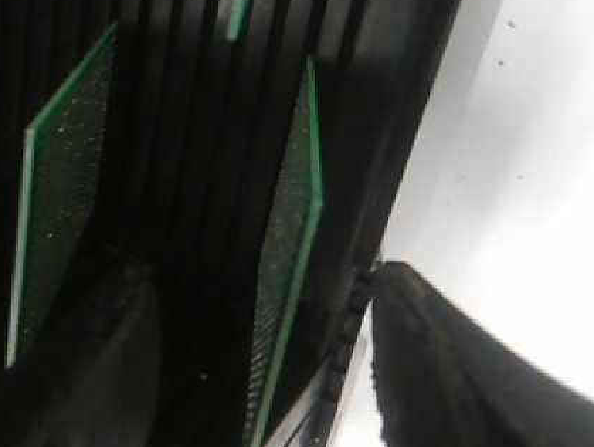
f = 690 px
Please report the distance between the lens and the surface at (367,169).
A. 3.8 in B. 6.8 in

B. 6.8 in

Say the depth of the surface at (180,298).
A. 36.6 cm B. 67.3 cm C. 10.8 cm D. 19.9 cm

D. 19.9 cm

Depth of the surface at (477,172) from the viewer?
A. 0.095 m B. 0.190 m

B. 0.190 m

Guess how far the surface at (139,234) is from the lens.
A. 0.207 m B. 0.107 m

A. 0.207 m

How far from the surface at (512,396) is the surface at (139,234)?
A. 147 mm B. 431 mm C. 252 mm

A. 147 mm

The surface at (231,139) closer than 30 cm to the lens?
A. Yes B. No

A. Yes

